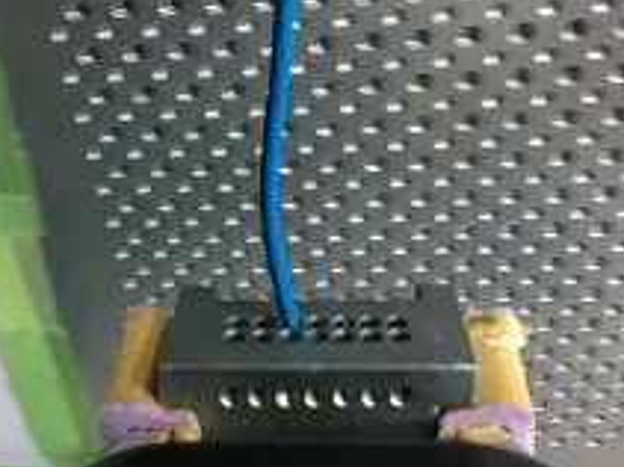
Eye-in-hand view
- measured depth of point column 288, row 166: 0.406 m
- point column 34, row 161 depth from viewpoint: 0.416 m
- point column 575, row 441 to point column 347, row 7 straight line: 0.285 m
